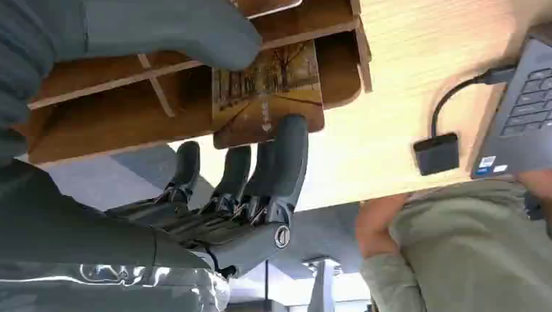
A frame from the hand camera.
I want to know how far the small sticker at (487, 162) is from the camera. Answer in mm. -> The distance from the camera to the small sticker at (487, 162) is 410 mm.
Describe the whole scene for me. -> A black robotic hand reaches toward a flat, rounded-corner item with a picture of trees on it, beside a brown wooden rack on a light wood table. A laptop with a black adapter plugged into it sits on the table. A person in a greenish-grey top is partly visible at the table's edge.
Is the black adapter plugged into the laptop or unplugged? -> Plugged in
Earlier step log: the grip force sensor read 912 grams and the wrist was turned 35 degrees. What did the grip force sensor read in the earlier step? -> 912 grams
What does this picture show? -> It shows a black robotic hand by a flat item with a tree picture at a brown wooden rack, on a table with a laptop and a person nearby.
